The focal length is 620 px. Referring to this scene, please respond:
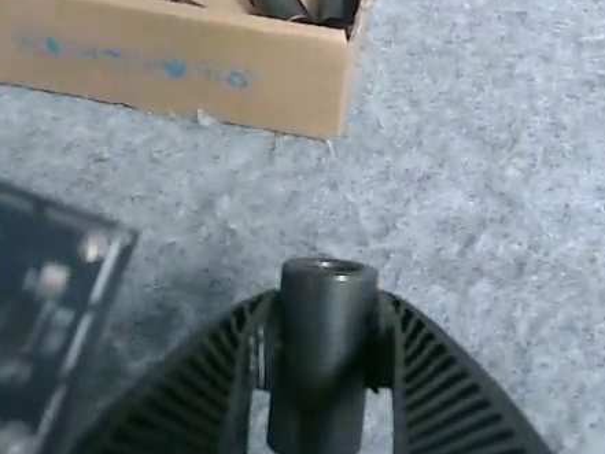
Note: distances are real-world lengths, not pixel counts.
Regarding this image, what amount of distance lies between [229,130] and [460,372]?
0.156 meters

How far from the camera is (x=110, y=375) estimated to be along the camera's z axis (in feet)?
0.606

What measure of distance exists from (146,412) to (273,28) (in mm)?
136

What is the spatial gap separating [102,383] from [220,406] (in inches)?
3.92

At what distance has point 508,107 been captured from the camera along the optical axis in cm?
24.2

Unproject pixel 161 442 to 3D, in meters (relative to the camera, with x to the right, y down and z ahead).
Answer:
(-0.019, 0.029, 0.088)

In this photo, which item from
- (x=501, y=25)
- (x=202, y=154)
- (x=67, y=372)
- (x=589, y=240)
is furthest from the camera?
(x=501, y=25)

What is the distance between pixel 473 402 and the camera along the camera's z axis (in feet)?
0.309

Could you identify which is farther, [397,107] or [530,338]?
[397,107]

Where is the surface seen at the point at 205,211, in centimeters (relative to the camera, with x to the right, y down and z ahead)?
(-3.3, -0.5, 21.5)

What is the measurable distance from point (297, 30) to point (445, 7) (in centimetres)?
11.4

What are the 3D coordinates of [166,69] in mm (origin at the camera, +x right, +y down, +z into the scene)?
(-47, -55, 219)

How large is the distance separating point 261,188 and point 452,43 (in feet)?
0.369

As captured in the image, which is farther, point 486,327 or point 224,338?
point 486,327

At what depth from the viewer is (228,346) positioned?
0.110 m

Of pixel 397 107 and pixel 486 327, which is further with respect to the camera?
pixel 397 107

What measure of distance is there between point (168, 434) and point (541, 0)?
0.877 feet

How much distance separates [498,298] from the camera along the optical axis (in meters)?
0.197

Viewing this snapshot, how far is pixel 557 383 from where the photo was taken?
18.1 centimetres

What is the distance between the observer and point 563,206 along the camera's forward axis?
216mm

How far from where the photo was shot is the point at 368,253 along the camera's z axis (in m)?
0.205

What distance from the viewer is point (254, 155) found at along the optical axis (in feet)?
0.751

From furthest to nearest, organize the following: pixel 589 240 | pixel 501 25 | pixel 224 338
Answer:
pixel 501 25 > pixel 589 240 > pixel 224 338
